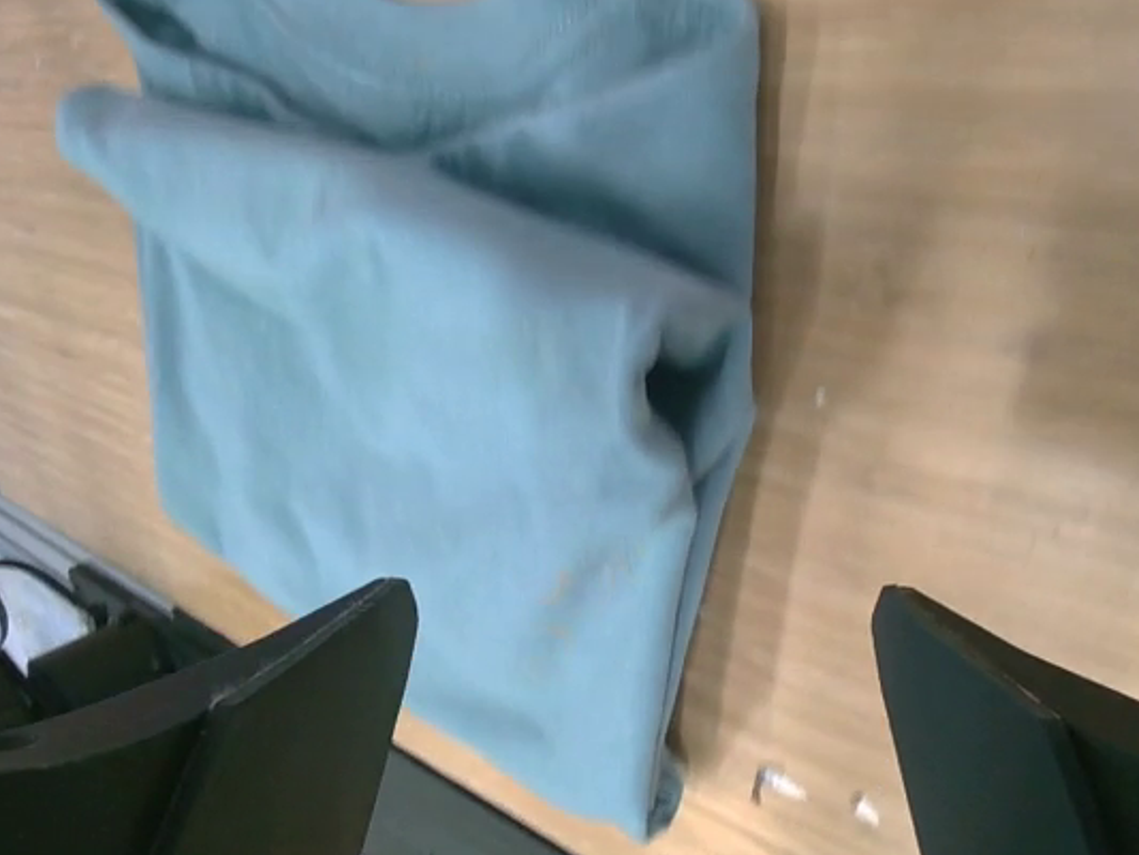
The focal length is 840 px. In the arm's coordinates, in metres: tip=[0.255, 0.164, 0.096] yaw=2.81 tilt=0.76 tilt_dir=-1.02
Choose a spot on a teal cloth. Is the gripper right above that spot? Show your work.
Teal cloth: pixel (447, 234)
Going straight down, the gripper lands at: (840, 461)
Offset right in the image ≈ -0.075 m
Offset up in the image ≈ 0.055 m
Image right, in the arm's axes = (cos(yaw), sin(yaw)) = (cos(2.81), sin(2.81)) = (-0.946, 0.326)
Image up, in the arm's axes = (-sin(yaw), cos(yaw)) = (-0.326, -0.946)
Move = offset right · image right + offset up · image up = -0.075 · (-0.946, 0.326) + 0.055 · (-0.326, -0.946) = (0.053, -0.076) m
Target = tip + move = (0.255, 0.164) + (0.053, -0.076) = (0.308, 0.088) m
Distance to move = √(0.053² + (-0.076)²) = 0.093 m
Lined up (within 0.02 m)? 0.093 ≥ 0.02, so no
